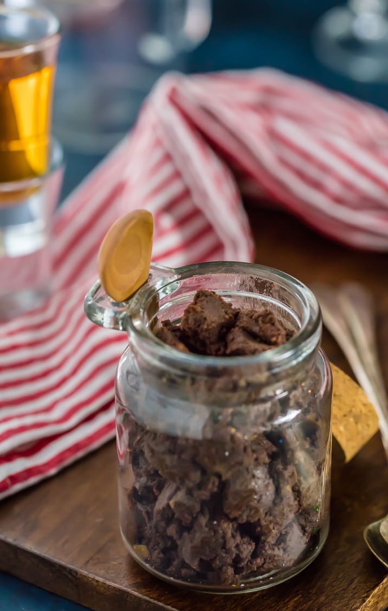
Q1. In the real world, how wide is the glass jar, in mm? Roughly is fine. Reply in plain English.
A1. The glass jar measures 71 millimeters across.

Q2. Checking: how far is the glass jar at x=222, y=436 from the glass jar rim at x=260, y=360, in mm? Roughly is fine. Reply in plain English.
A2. Between the glass jar at x=222, y=436 and the glass jar rim at x=260, y=360, the distance is 29 millimeters.

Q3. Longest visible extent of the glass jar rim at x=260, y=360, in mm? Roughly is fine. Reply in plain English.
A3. Along its longest axis, the glass jar rim at x=260, y=360 measures 63 millimeters.

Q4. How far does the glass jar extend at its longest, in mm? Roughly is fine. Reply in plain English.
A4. The longest measurement of the glass jar is around 109 millimeters.

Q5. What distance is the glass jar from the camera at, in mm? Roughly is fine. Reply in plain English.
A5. Measured from the camera, the glass jar is 411 millimeters away.

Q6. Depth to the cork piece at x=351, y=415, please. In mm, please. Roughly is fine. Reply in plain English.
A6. Measured from the camera, the cork piece at x=351, y=415 is 490 millimeters away.

